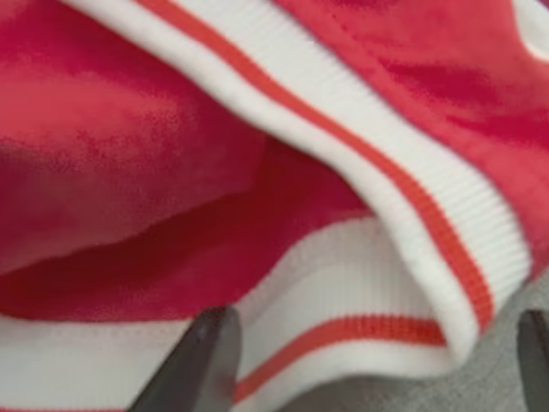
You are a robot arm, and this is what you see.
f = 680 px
The camera sees the surface at (255, 186) at a depth of 11.1 cm.
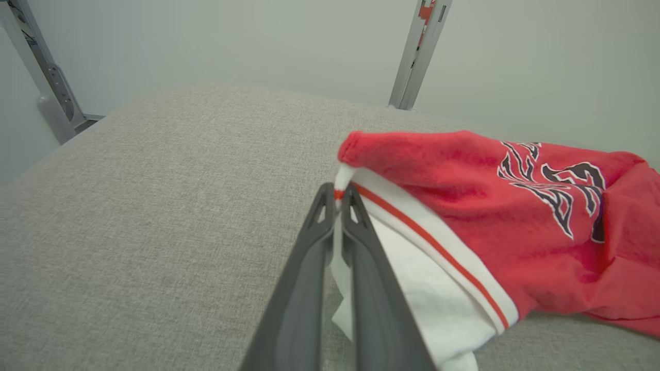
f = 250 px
The camera sees the surface at (512, 350) at a depth of 15.4 cm.
